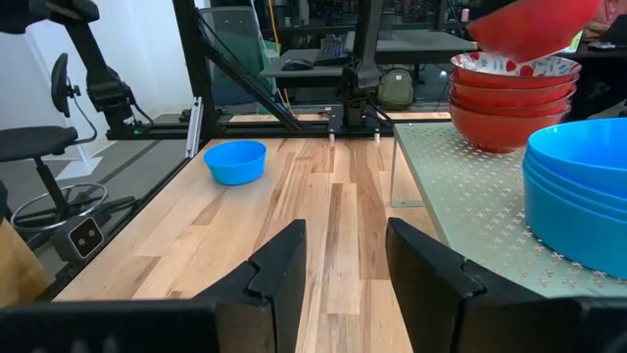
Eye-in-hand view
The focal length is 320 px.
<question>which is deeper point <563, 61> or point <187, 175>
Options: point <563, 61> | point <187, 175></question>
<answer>point <187, 175></answer>
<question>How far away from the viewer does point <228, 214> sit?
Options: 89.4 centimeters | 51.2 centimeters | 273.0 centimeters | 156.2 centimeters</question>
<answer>51.2 centimeters</answer>
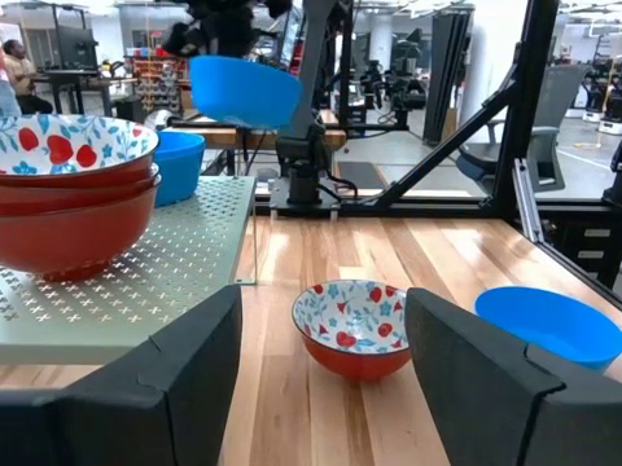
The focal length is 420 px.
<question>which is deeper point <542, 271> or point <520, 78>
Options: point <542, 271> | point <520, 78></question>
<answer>point <520, 78></answer>
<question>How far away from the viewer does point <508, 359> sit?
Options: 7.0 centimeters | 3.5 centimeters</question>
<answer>7.0 centimeters</answer>
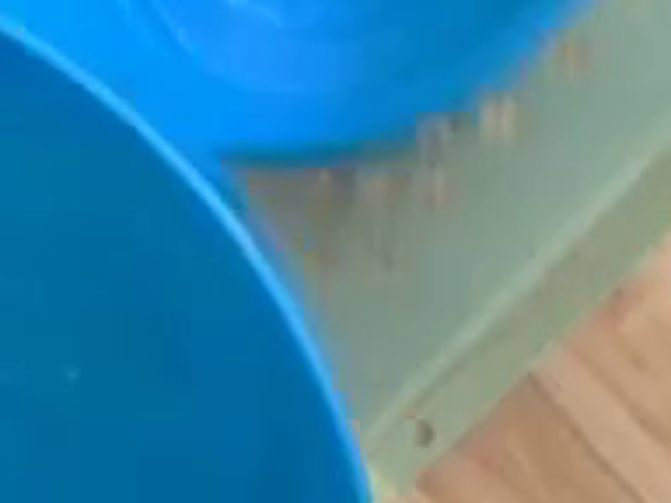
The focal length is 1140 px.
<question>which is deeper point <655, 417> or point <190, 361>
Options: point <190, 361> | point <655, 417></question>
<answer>point <655, 417></answer>
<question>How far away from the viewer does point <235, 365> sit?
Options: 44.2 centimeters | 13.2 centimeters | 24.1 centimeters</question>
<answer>13.2 centimeters</answer>
